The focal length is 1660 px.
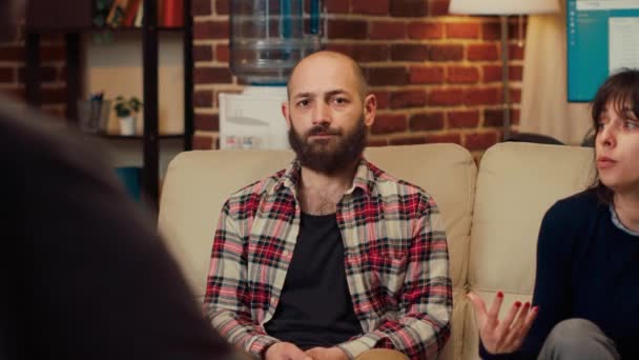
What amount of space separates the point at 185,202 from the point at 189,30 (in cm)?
282

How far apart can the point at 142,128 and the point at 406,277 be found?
382 centimetres

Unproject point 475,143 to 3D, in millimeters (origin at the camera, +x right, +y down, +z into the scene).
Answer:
(638, -148, 6780)

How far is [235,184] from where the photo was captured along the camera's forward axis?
13.3 ft

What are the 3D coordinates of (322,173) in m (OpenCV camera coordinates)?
(0.01, -0.02, 3.78)

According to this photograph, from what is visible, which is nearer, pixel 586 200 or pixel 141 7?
pixel 586 200

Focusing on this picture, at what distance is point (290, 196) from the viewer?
372 centimetres

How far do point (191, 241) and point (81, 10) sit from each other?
10.7 ft

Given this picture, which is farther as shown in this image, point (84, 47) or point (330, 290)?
point (84, 47)

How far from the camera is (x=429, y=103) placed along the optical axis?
21.0 feet

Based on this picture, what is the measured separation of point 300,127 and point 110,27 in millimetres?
3338

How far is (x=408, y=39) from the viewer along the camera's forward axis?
20.6ft

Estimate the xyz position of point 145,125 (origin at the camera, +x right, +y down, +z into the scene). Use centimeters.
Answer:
(-72, -22, 687)

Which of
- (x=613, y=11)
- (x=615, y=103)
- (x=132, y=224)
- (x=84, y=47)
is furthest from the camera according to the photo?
(x=84, y=47)

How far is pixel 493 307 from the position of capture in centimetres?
289

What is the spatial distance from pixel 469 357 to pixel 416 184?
17.1 inches

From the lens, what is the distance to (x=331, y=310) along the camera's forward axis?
3542 millimetres

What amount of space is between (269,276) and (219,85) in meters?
2.45

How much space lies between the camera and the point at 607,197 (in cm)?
330

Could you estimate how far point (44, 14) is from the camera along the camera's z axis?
23.8 feet

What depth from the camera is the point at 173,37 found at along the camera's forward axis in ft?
23.1

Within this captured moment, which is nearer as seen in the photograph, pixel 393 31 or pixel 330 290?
pixel 330 290

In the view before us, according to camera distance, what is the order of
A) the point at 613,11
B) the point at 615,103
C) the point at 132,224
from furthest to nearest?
the point at 613,11 → the point at 615,103 → the point at 132,224
